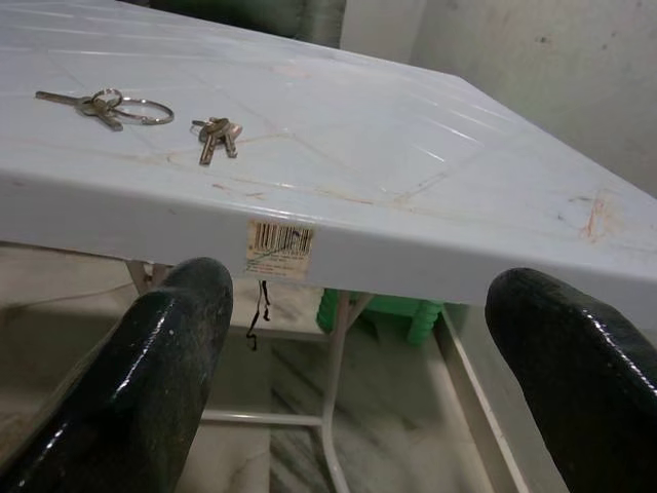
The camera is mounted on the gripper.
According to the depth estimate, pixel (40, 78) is 30.2 cm from the camera.
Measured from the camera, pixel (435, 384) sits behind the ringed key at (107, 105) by 84.2 cm.
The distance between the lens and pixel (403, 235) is 22.5 cm.
